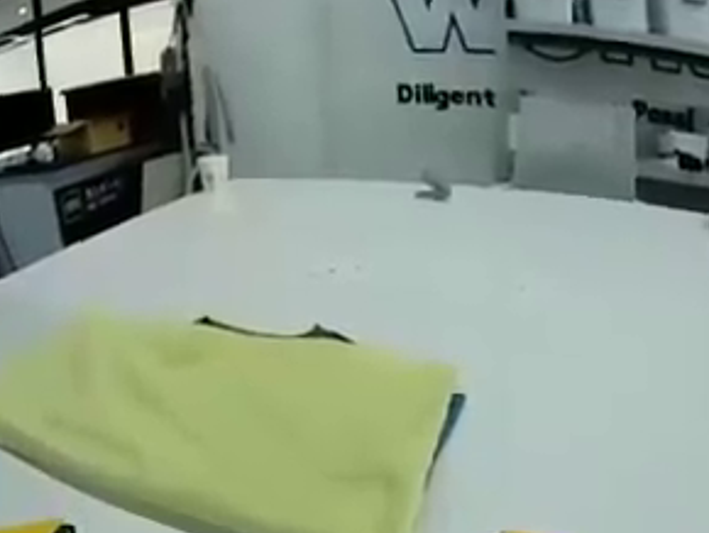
In the depth comparison of the point at [473, 250] and the point at [67, 402], the closer one is the point at [67, 402].
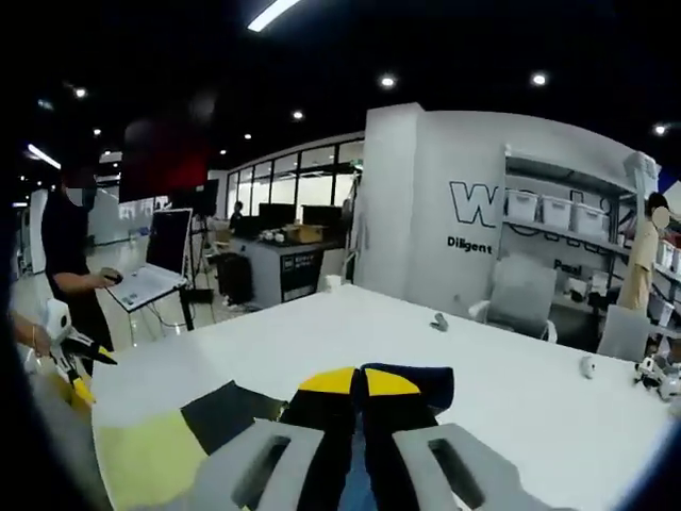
In the depth comparison of the point at [211, 328] and the point at [452, 417], the closer one is the point at [452, 417].
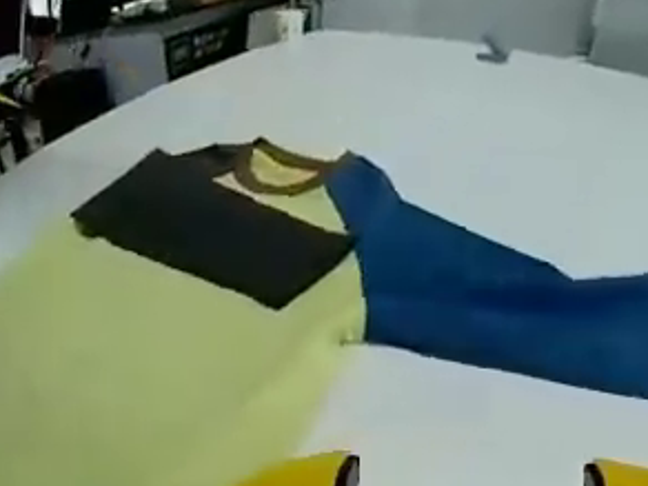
In the depth comparison of the point at [393, 89] and the point at [538, 407], the closer one is the point at [538, 407].
